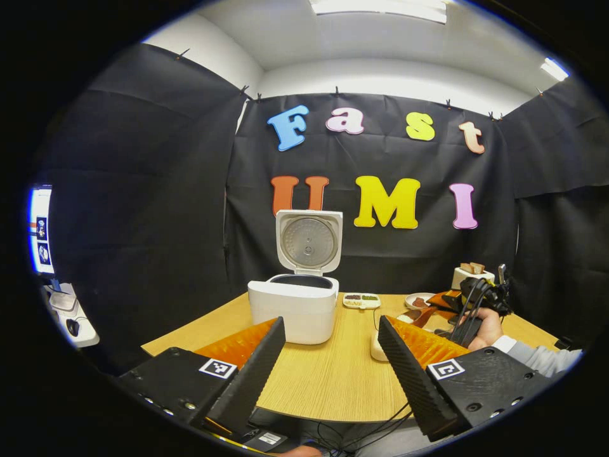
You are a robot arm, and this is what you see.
| line length the surface at 214,237 to the white rice cooker at 293,308 | 0.75 m. |
| the white rice cooker at 293,308 z-depth | 0.42 m. |
| far object the surface at 352,92 vs the surface at 242,297 | The surface at 352,92. |
| the surface at 214,237 distance from lens | 1.00 m. |
| the surface at 236,128 z distance from camera | 1.04 m. |
| range the surface at 247,219 to the surface at 438,272 | 1.06 m. |
